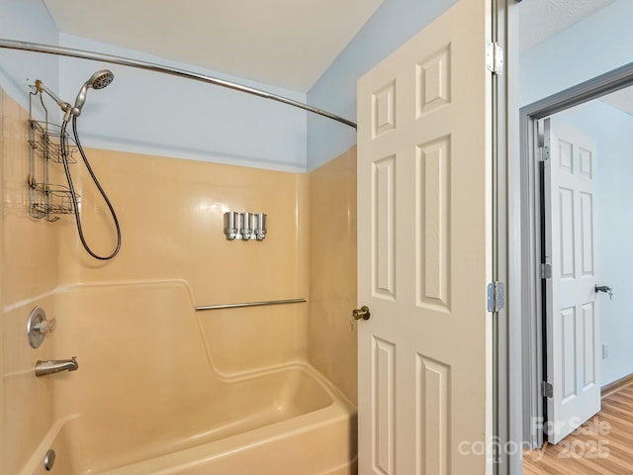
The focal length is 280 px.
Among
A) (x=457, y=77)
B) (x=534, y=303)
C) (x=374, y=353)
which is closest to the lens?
(x=457, y=77)

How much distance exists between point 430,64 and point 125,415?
208 cm

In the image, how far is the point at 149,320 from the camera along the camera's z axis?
61.6 inches

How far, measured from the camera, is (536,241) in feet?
5.49

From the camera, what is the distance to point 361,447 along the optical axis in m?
1.18

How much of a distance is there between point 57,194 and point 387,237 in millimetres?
1623

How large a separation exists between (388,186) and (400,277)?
35 cm

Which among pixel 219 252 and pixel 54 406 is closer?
pixel 54 406

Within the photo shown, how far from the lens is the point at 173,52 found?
5.58 feet

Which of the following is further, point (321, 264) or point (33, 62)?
point (321, 264)

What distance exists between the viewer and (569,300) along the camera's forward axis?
176 cm

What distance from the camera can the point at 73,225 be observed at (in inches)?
58.8

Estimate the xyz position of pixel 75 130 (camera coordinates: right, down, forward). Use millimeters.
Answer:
(-1111, -495, 1281)

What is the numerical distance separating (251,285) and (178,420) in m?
0.85

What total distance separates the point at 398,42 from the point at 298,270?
1483 mm

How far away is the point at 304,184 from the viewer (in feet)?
6.84

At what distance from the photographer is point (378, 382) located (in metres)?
1.12

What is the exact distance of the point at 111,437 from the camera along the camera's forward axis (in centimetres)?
139

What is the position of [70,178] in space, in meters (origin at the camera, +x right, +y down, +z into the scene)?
(-1.23, -0.30, 1.39)

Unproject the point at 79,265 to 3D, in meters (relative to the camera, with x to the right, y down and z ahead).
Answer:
(-1.28, 0.15, 1.50)

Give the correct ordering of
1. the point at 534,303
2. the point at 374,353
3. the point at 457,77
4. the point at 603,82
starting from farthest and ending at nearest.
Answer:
the point at 534,303 → the point at 603,82 → the point at 374,353 → the point at 457,77

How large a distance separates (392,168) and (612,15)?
151 centimetres

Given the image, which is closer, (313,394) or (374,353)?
(374,353)
